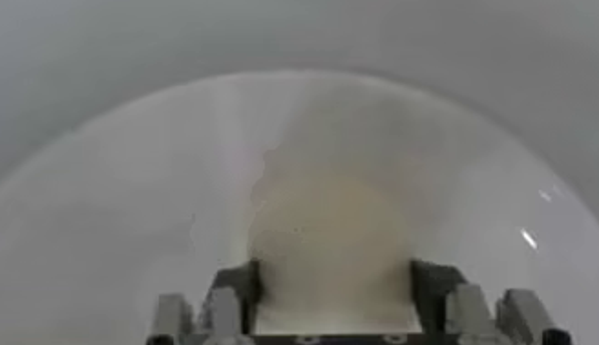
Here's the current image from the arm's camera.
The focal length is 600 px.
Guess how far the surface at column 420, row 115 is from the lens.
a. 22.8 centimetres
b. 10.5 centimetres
a
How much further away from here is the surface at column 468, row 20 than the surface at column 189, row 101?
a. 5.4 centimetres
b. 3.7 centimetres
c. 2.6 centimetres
b
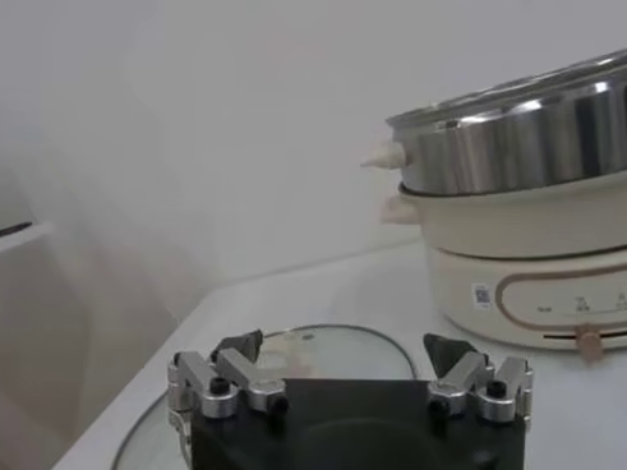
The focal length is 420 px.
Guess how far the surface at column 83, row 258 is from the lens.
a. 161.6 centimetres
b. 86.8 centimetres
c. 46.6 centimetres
b
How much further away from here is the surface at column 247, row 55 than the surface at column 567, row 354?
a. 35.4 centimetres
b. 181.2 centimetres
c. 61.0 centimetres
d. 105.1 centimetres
a
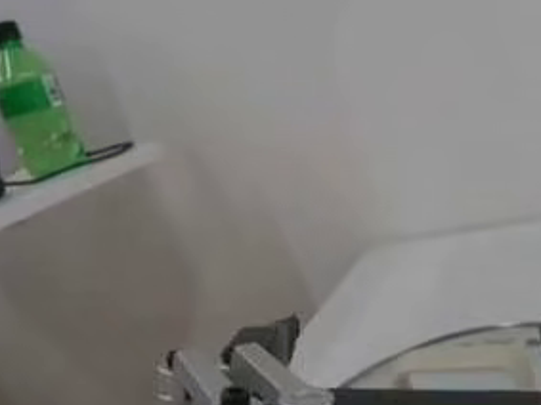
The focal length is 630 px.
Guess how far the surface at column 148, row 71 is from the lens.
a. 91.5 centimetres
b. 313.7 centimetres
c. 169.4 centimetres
a
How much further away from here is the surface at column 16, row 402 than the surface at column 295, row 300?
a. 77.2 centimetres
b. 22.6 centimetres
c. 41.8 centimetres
c
